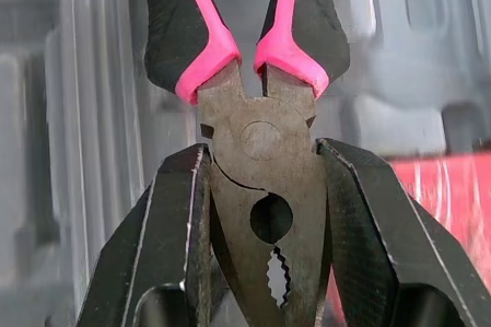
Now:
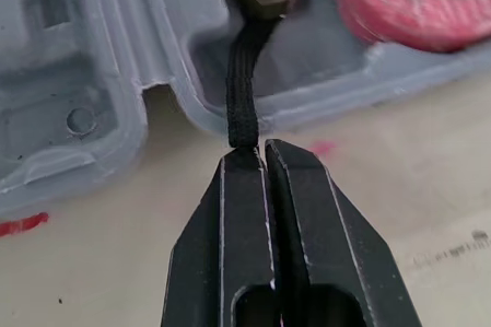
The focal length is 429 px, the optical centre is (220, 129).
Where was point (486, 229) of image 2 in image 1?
out of view
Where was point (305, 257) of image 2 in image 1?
on the gripper
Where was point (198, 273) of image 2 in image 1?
on the gripper
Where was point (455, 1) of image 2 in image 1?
hidden
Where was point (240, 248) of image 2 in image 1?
on the gripper
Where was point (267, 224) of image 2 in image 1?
on the gripper
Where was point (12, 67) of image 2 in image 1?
[0, 297]
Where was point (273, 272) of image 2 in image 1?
on the gripper
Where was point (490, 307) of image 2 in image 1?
out of view
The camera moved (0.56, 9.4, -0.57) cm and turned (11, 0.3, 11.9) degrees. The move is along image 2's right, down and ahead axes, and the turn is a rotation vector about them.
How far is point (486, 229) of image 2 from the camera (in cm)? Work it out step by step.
In image 1: out of view, so can't triangulate
Depth by eye ≈ 10.9 cm
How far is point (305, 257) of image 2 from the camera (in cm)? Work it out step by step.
In image 1: it moves with the camera, so can't triangulate
Depth by eye ≈ 6.1 cm
